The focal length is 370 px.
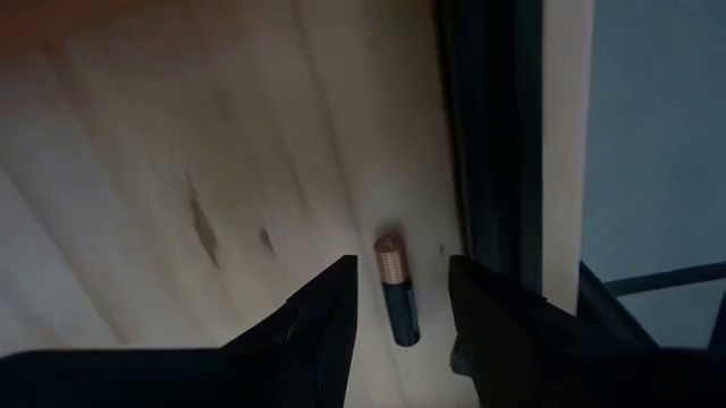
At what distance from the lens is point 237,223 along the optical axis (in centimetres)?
12.1

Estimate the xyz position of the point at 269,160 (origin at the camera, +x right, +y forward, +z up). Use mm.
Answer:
(-29, 112, 14)

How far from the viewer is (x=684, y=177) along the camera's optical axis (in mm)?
836

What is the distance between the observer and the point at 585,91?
4.16 inches

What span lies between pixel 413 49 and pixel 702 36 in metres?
0.898

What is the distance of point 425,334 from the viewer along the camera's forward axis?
0.145m

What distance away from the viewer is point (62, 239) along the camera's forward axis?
0.399ft

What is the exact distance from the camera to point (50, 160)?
110 mm

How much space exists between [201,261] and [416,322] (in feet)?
0.265

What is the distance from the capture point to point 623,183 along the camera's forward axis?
834 mm

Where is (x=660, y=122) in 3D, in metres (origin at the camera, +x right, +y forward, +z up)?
(0.620, 0.766, 0.175)

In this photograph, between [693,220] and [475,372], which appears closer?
[475,372]

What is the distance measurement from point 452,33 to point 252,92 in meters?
0.055

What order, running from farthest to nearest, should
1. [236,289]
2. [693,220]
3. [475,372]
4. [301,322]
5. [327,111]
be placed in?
1. [693,220]
2. [236,289]
3. [327,111]
4. [475,372]
5. [301,322]

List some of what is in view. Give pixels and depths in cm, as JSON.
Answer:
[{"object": "battery", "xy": [396, 290], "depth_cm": 12.8}]

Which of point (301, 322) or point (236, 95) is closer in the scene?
point (301, 322)

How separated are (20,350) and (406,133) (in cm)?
16.9

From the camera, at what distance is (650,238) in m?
0.911
